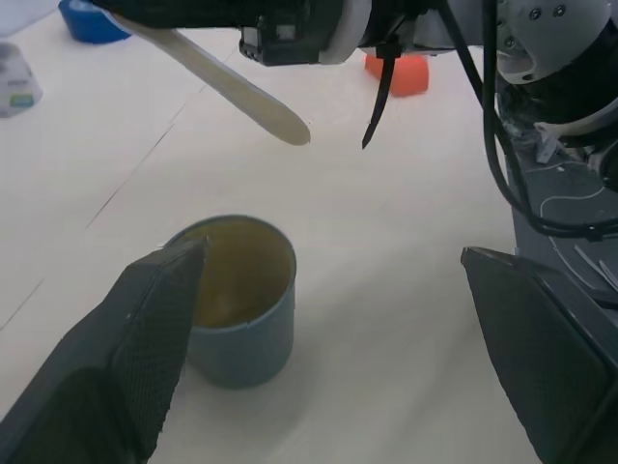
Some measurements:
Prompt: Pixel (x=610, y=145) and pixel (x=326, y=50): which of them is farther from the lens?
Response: pixel (x=610, y=145)

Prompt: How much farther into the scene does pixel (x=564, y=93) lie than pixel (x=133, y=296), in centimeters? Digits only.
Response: 14.4

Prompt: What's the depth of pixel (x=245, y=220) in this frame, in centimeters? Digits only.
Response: 22.5

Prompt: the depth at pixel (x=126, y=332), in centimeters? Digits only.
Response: 6.1

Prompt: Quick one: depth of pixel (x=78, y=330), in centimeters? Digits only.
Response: 6.2

